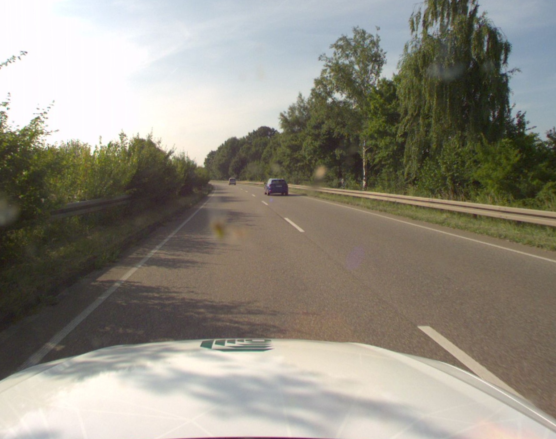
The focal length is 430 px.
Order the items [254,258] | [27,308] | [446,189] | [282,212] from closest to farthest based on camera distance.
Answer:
[27,308] < [254,258] < [282,212] < [446,189]

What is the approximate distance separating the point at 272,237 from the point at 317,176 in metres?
34.8

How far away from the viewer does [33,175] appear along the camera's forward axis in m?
6.61

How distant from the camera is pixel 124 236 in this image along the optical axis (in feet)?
32.4

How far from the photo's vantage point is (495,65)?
2008cm

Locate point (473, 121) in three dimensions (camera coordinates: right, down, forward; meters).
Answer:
(8.86, -4.57, 20.82)

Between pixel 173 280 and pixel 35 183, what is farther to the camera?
pixel 173 280

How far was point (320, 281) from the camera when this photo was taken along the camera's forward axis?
660cm

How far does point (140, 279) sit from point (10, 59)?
140 inches

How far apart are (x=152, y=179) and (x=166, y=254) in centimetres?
662

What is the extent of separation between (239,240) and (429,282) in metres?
5.08

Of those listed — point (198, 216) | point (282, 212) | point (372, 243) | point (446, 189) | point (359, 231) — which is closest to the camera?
point (372, 243)

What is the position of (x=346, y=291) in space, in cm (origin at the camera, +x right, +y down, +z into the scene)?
(86, 92, 604)

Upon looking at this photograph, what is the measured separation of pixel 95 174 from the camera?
35.2 feet

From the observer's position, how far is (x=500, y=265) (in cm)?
783

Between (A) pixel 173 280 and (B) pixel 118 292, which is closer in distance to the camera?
(B) pixel 118 292

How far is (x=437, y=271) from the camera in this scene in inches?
287

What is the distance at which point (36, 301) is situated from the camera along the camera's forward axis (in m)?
5.07

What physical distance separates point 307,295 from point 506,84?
19.2 m

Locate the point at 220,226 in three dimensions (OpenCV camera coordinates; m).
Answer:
(-1.87, 0.20, 13.58)

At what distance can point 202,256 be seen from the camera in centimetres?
844

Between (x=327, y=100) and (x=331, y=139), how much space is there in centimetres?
337

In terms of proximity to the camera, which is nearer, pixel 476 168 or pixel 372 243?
pixel 372 243
